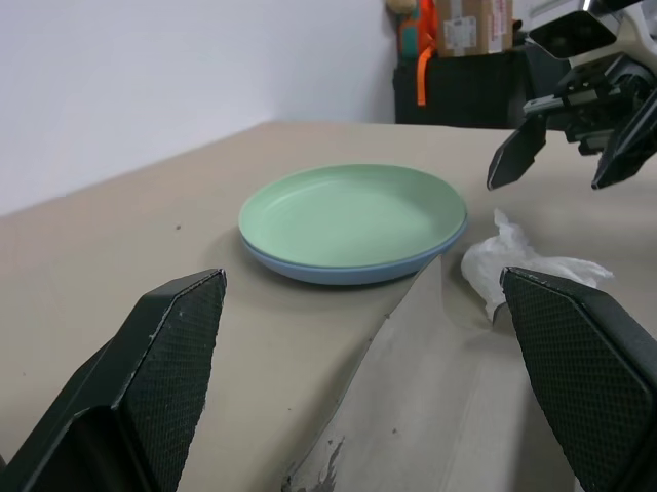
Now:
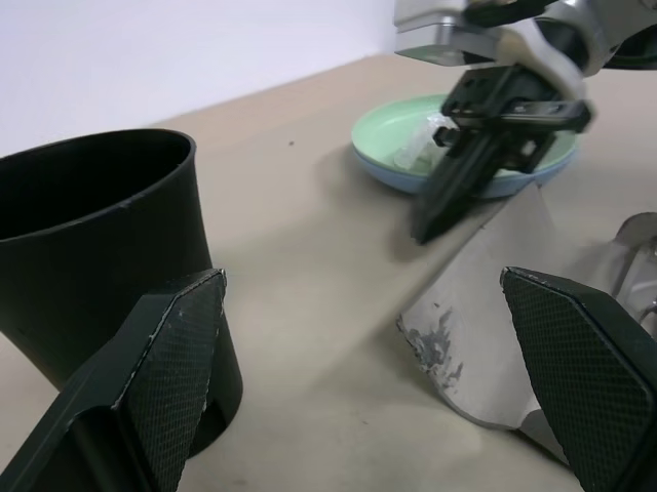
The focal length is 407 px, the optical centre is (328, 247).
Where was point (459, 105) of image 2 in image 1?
moved
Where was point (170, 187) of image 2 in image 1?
moved
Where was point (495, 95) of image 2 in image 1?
moved
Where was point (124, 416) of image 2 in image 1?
on the gripper
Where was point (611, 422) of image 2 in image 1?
on the gripper
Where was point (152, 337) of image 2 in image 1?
on the gripper
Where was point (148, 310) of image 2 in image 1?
on the gripper
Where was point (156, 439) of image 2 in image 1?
on the gripper
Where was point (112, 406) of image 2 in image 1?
on the gripper
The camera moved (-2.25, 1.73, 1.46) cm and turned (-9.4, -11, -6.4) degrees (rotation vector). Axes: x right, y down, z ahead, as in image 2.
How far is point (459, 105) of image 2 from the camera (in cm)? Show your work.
In image 1: it moved, so can't triangulate
Estimated depth ≈ 23.3 cm
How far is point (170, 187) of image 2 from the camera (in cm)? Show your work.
In image 1: it moved, so can't triangulate
Estimated depth ≈ 11.3 cm
